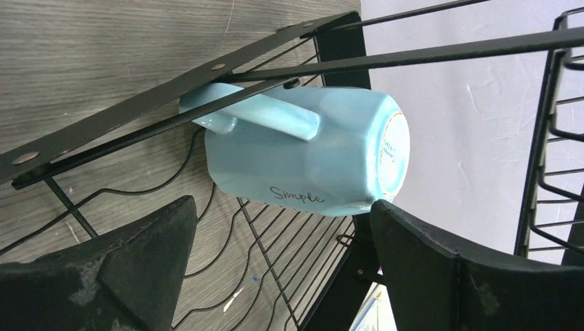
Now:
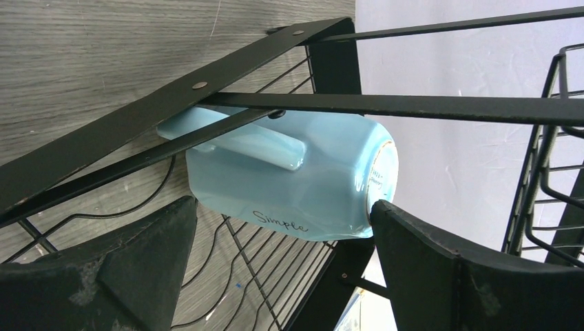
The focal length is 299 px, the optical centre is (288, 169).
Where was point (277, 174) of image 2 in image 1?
[292, 146]
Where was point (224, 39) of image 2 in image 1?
[238, 36]
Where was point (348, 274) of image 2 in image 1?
[363, 271]
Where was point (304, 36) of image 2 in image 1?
[313, 27]
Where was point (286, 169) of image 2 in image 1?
[301, 139]
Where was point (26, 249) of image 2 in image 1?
[56, 220]
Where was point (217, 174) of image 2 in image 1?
[235, 151]
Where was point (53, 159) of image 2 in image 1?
[87, 127]
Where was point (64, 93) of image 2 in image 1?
[94, 80]
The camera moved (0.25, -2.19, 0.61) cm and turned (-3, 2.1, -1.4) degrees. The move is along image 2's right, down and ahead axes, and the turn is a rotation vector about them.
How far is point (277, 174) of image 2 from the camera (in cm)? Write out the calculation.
In image 1: (292, 146)
Lens distortion: small
Corrected for the turn = (292, 146) rotated by (3, -2.1, 1.4) degrees = (282, 130)
Shift in y = 130 - 174 = -44 px
Pixels from centre = 130 - 169 = -39 px
Depth = (focal length · move down - pixels from centre · move ahead) / shift = (299 · (-2.19) - (-39) · 0.61) / (-44) = (-654.81 - (-23.79)) / (-44) = -631.02 / (-44) = 14.3 cm
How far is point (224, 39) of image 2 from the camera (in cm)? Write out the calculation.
In image 1: (238, 36)
Lens distortion: small
Corrected for the turn = (238, 36) rotated by (3, -2.1, 1.4) degrees = (229, 14)
Shift in y = 14 - 39 = -25 px
Pixels from centre = 14 - 169 = -155 px
Depth = (focal length · move down - pixels from centre · move ahead) / shift = (299 · (-2.19) - (-155) · 0.61) / (-25) = (-654.81 - (-94.55)) / (-25) = -560.26 / (-25) = 22.4 cm
